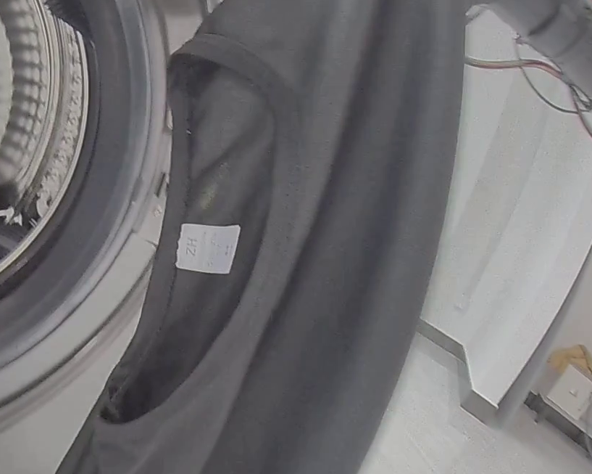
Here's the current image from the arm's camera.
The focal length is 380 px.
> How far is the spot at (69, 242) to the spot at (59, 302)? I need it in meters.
The direct distance between the spot at (69, 242) and the spot at (59, 302) works out to 0.049 meters.
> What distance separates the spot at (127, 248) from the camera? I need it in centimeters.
Relative to the camera, the spot at (127, 248) sits at a depth of 27.4 centimeters.
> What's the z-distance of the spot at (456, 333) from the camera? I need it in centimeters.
The spot at (456, 333) is at a depth of 263.4 centimeters.
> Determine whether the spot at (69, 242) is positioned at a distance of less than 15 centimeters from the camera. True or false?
False
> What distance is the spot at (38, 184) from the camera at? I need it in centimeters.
The distance from the camera to the spot at (38, 184) is 45.5 centimeters.
